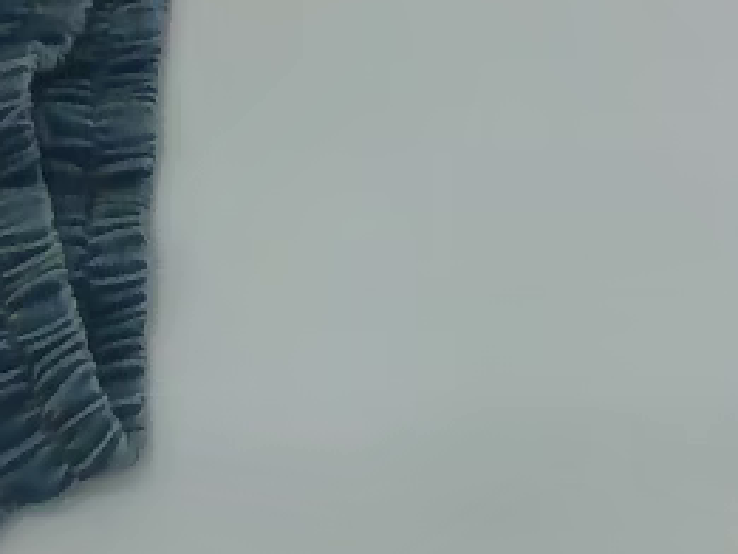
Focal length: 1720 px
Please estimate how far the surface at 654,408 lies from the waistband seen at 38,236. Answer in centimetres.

18.0 cm

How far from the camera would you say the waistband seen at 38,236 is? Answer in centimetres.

49.2 cm

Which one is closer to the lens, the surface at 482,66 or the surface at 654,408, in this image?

the surface at 654,408

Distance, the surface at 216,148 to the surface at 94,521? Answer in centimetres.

13.2 cm

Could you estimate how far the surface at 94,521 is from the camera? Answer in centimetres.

46.3 cm

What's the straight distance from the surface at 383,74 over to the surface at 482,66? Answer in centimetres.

3.1 cm

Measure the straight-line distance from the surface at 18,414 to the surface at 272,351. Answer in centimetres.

7.4 cm

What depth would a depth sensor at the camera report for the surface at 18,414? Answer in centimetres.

46.3 cm

